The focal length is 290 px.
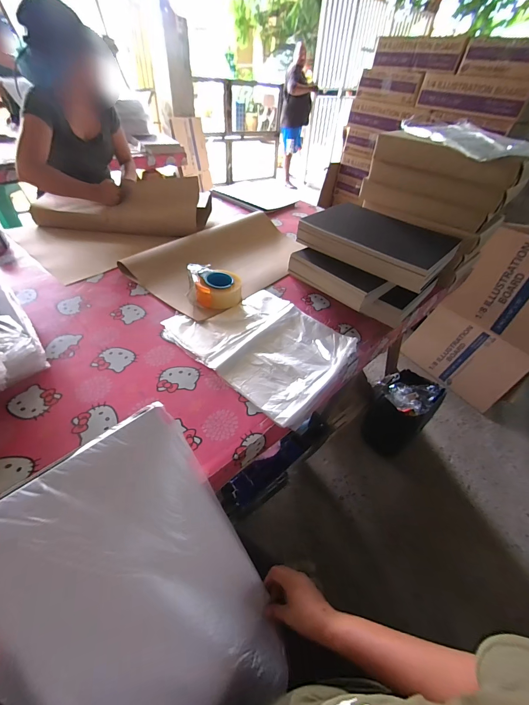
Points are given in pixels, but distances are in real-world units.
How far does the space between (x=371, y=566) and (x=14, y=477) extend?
1.133 m

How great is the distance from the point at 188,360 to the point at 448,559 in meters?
1.254

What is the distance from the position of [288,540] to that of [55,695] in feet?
3.255

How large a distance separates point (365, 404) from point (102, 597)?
123.5 cm

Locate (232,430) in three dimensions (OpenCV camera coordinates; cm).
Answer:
(-6.1, 14.8, 55.2)

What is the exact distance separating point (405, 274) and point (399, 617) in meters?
1.091

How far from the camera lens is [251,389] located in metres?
0.616

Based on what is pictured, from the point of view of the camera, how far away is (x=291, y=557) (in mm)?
1088

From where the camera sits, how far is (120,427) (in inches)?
16.48

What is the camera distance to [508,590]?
107.8 cm

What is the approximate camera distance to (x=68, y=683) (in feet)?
0.976

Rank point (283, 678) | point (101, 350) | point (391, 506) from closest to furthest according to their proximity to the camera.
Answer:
point (283, 678)
point (101, 350)
point (391, 506)

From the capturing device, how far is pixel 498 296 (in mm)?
1619

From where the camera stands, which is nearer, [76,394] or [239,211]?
[76,394]

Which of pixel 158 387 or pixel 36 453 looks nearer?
pixel 36 453

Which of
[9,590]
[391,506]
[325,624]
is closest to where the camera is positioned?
[9,590]

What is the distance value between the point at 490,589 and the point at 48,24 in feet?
7.912

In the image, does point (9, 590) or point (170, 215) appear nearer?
point (9, 590)

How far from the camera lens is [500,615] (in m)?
1.001

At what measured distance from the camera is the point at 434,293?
93.5 centimetres

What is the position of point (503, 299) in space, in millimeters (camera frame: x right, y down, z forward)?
(1306, -288, 1589)

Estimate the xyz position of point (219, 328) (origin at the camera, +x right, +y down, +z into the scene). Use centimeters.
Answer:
(-11.6, -6.2, 74.2)

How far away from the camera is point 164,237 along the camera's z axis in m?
1.090
